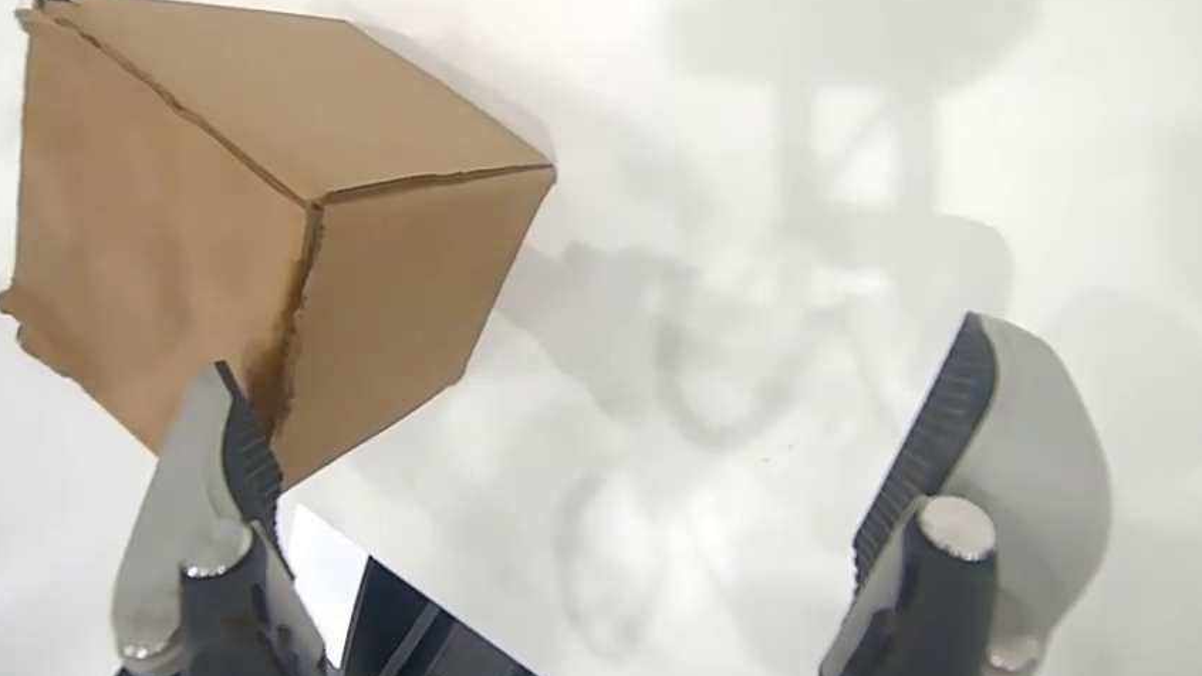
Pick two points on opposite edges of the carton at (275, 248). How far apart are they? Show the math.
True span ≈ 11.1 cm
Endpoints: (18, 220), (507, 274)
Span in the image = √((507 − 18)² + (274 − 220)²) = 492 px
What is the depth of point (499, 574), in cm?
22.3
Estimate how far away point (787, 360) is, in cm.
16.1
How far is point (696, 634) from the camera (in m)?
0.196
